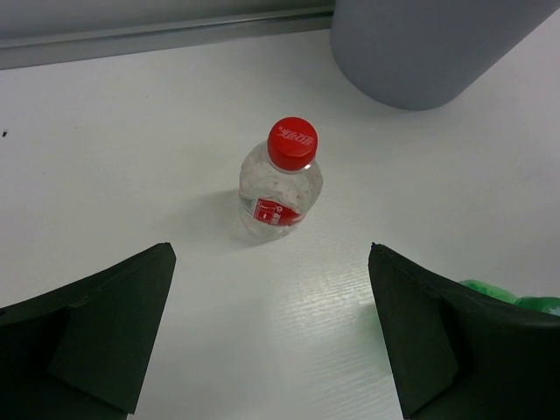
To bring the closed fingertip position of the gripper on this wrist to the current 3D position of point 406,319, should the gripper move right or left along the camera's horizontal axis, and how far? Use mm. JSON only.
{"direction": "right", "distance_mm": 44}

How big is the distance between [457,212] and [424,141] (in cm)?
9.1

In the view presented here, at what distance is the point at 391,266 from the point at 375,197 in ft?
0.862

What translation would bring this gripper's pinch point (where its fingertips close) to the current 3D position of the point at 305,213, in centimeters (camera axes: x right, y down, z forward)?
(2.4, -1.6, 11.2)

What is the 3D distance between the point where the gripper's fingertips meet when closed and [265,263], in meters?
0.188

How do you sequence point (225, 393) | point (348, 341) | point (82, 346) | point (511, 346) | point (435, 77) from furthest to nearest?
point (435, 77) > point (348, 341) > point (225, 393) > point (82, 346) > point (511, 346)

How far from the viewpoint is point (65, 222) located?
322 millimetres

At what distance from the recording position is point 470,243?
0.369 m

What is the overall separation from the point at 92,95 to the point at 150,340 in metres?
0.337

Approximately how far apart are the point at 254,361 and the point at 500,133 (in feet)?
1.292

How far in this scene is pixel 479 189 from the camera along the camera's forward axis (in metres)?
0.392

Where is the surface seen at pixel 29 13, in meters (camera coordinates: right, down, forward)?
(-0.289, -0.224, 0.387)

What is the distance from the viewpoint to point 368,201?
369 millimetres

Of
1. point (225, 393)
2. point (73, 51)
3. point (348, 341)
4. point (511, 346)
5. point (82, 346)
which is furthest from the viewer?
point (73, 51)

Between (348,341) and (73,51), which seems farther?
(73,51)

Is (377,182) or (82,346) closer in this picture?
(82,346)

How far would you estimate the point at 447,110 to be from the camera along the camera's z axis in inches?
16.60

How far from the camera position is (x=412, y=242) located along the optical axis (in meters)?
0.361

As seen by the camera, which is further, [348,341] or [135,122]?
[135,122]

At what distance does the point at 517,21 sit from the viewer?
0.278 meters

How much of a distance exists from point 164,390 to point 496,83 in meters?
0.523

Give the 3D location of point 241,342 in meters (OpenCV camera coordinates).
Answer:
(-0.038, 0.119, 0.309)

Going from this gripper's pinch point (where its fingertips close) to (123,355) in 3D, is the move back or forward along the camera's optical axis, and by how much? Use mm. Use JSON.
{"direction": "back", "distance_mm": 44}

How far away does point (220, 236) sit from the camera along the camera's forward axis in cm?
33.7

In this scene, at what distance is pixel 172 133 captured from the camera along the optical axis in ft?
1.199

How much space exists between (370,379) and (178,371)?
0.173 m

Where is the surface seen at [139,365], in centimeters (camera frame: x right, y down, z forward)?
(-4.9, 5.3, 11.6)
